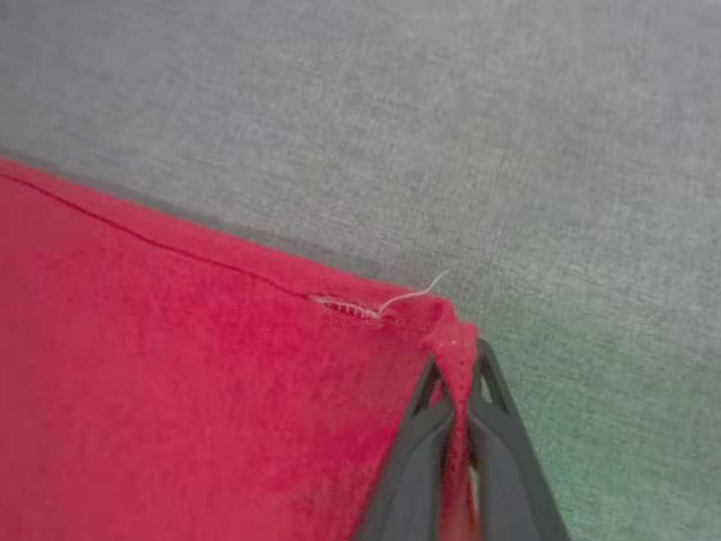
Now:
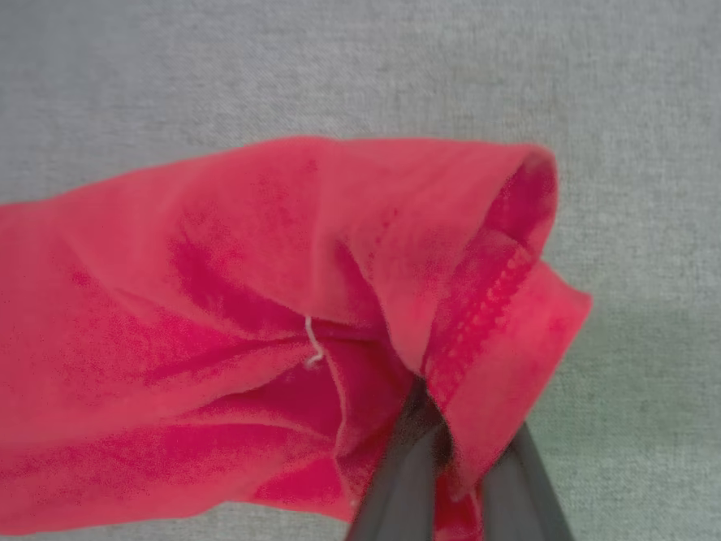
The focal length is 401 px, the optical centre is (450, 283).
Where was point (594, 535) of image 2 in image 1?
out of view
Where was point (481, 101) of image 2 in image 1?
out of view
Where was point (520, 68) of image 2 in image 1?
out of view
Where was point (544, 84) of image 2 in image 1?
out of view
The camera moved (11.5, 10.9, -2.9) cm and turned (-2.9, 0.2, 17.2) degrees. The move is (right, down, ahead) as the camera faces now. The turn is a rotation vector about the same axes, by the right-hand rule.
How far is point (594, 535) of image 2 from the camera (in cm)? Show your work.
Same point in image 1: out of view, so can't triangulate
Depth by eye ≈ 14.1 cm
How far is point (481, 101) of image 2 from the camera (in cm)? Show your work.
Same point in image 1: out of view, so can't triangulate
Depth by eye ≈ 16.2 cm
